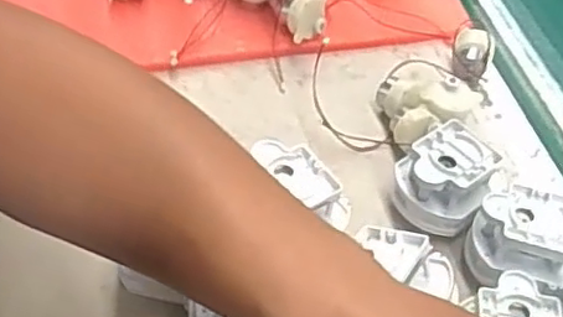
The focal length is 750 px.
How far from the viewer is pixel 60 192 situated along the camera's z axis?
0.294 metres

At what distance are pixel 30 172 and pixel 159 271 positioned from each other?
64 mm

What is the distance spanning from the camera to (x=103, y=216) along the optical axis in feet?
0.960

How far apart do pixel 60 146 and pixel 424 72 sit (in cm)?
32.3

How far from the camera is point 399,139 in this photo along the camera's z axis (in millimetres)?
522

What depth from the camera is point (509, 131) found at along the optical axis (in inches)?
22.13

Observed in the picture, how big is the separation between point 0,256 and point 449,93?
32.1cm

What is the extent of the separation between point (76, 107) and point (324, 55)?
1.055ft

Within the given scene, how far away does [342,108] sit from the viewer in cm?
57.6

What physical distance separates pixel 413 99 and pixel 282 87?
0.320 ft

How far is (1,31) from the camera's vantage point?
31.5 centimetres

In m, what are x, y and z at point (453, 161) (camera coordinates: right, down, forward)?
(0.105, 0.003, 0.464)

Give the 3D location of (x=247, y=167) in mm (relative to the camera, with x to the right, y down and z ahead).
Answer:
(-14, 4, 299)

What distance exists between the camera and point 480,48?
1.900 feet

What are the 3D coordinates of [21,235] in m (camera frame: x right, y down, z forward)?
(-0.153, 0.046, 0.440)

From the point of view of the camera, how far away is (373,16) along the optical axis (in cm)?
61.8

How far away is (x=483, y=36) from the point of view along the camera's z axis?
22.70 inches
